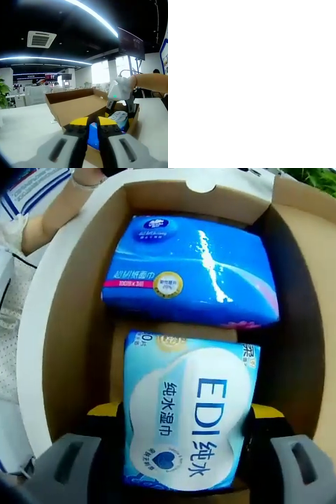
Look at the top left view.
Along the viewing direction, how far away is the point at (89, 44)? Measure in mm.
The depth is 3085 millimeters.
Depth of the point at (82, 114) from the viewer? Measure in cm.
It's 25.0 centimeters away.
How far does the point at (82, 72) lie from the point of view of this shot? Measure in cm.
577.8 centimeters from the camera.
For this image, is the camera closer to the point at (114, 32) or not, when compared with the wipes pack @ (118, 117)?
No
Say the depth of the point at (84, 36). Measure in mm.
It's roughly 2422 millimeters from the lens.
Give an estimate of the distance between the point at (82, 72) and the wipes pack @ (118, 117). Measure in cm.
563.2 centimeters
